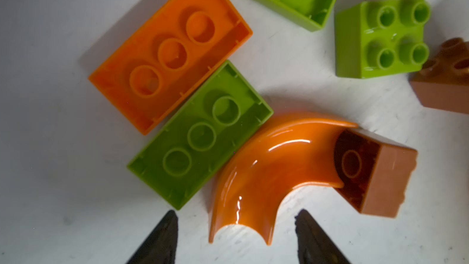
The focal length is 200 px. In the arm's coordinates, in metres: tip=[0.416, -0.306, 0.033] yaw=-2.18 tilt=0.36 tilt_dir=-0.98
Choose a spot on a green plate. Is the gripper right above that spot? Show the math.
Green plate: pixel (200, 135)
Spot straight below the gripper: (232, 208)
Gap right in the picture: about -0.016 m
Gap up in the picture: about 0.037 m
Picture right, in the arm's axes = (cos(yaw), sin(yaw)) = (cos(-2.18), sin(-2.18)) = (-0.572, -0.820)
Picture up, in the arm's axes = (-sin(yaw), cos(yaw)) = (0.820, -0.572)
Move = gap right * picture right + gap up * picture up = -0.016 * (-0.572, -0.820) + 0.037 * (0.820, -0.572) = (0.039, -0.008) m
New position = tip + move = (0.416, -0.306) + (0.039, -0.008) = (0.455, -0.314) m
Distance to move = sqrt(0.039^2 + (-0.008)^2) = 0.040 m
Lined up (within 0.02 m)? 0.040 >= 0.02, so no
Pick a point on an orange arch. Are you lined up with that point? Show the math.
Orange arch: pixel (260, 172)
Spot straight below the gripper: (232, 208)
Gap right in the picture: about 0.014 m
Gap up in the picture: about 0.017 m
Picture right, in the arm's axes = (cos(yaw), sin(yaw)) = (cos(-2.18), sin(-2.18)) = (-0.572, -0.820)
Picture up, in the arm's axes = (-sin(yaw), cos(yaw)) = (0.820, -0.572)
Move = gap right * picture right + gap up * picture up = 0.014 * (-0.572, -0.820) + 0.017 * (0.820, -0.572) = (0.006, -0.021) m
New position = tip + move = (0.416, -0.306) + (0.006, -0.021) = (0.422, -0.327) m
Distance to move = sqrt(0.006^2 + (-0.021)^2) = 0.022 m
Lined up (within 0.02 m)? 0.022 >= 0.02, so no
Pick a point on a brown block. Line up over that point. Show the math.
Brown block: pixel (383, 178)
Spot straight below the gripper: (232, 208)
Gap right in the picture: about 0.063 m
Gap up in the picture: about 0.021 m
Picture right, in the arm's axes = (cos(yaw), sin(yaw)) = (cos(-2.18), sin(-2.18)) = (-0.572, -0.820)
Picture up, in the arm's axes = (-sin(yaw), cos(yaw)) = (0.820, -0.572)
Move = gap right * picture right + gap up * picture up = 0.063 * (-0.572, -0.820) + 0.021 * (0.820, -0.572) = (-0.019, -0.064) m
New position = tip + move = (0.416, -0.306) + (-0.019, -0.064) = (0.397, -0.370) m
Distance to move = sqrt((-0.019)^2 + (-0.064)^2) = 0.067 m
Lined up already (within 0.02 m)? 0.067 >= 0.02, so no
